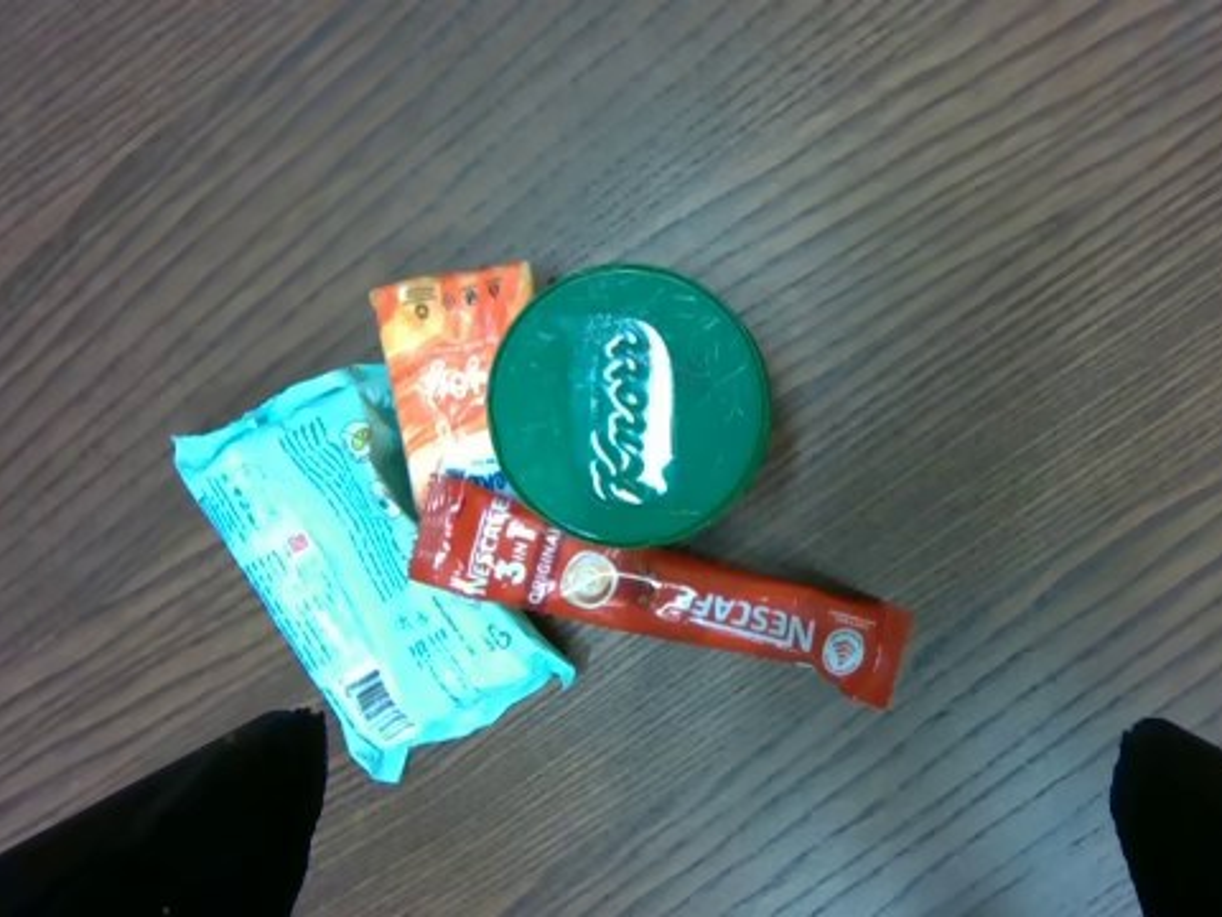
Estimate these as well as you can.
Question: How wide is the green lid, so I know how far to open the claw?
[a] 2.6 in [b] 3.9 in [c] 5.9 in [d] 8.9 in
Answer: [a] 2.6 in

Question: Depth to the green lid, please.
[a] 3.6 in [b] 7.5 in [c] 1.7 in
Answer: [b] 7.5 in

